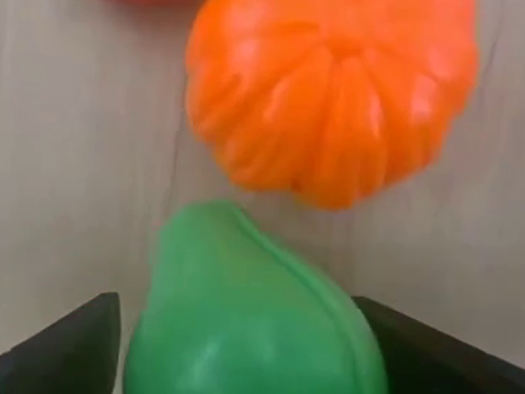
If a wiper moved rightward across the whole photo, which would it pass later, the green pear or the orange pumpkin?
The orange pumpkin

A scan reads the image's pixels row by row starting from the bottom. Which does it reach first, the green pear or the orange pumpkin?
The green pear

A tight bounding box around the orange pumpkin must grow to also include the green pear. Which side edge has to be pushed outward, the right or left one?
Left

